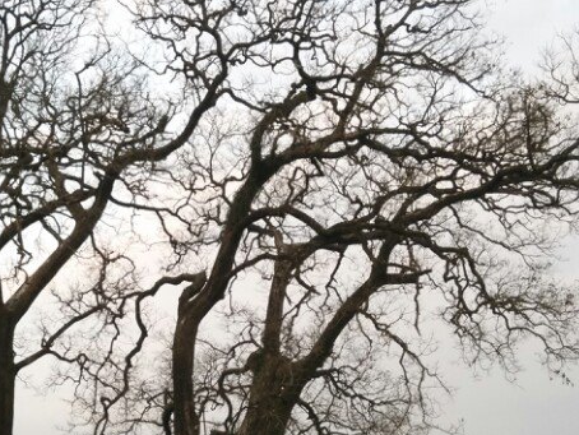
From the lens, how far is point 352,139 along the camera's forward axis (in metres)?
24.8

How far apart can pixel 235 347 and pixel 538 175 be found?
9749 mm

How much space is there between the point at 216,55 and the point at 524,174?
26.8ft

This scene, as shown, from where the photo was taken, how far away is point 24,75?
21463 mm

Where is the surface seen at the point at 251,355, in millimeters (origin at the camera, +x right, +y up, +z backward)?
(-1070, -3941, -27052)

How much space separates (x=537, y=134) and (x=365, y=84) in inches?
179

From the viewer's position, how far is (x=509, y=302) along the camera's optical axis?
79.0 feet

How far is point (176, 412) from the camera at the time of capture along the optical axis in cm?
2498

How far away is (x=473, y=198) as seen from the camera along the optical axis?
24694 millimetres

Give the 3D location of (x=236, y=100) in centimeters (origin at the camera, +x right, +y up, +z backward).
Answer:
(-141, 305, -2531)

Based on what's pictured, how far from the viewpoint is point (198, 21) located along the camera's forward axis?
24.3 m

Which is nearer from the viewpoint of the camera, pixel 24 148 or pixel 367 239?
pixel 24 148

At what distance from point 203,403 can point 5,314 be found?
6.51 m

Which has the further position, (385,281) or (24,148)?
(385,281)

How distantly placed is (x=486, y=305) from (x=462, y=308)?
1.98 ft

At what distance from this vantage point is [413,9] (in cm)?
2485

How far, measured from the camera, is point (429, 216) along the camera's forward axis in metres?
24.9

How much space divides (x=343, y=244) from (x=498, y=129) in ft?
16.5

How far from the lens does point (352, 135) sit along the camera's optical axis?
24739 mm

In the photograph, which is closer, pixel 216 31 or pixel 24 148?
pixel 24 148

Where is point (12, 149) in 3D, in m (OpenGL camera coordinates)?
(-6.13, 1.51, -20.73)
